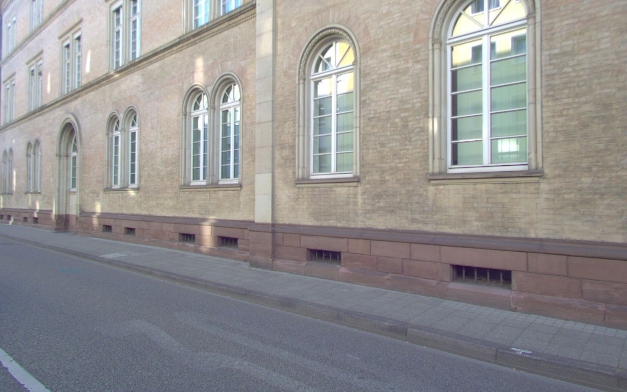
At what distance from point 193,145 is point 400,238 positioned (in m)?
7.39

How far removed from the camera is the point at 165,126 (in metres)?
12.5

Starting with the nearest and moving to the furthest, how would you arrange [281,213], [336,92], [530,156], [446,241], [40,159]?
[530,156], [446,241], [336,92], [281,213], [40,159]

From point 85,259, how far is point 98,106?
7197 millimetres

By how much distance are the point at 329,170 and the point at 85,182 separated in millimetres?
12430

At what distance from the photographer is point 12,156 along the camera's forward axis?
24.3 metres

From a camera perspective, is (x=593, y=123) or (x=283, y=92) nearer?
(x=593, y=123)

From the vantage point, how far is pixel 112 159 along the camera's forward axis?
1552 centimetres

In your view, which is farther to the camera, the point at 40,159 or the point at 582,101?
the point at 40,159

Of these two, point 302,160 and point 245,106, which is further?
point 245,106

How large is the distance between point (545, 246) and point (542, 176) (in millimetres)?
862

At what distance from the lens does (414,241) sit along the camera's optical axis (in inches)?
262

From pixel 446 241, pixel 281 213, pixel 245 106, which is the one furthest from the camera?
pixel 245 106

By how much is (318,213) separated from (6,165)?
26.9m

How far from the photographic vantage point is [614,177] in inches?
200

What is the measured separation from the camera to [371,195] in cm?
726

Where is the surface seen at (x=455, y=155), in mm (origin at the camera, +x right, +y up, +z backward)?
(2181, 603, -6608)

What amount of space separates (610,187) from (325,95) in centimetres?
516

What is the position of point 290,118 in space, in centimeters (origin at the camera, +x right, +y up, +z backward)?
(-47, 153, -854)

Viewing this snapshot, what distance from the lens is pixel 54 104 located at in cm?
1904

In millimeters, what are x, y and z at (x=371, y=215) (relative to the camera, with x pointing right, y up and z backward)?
(981, -313, -7253)

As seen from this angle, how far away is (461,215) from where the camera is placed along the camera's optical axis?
20.5ft

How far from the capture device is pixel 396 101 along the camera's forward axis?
22.9 ft
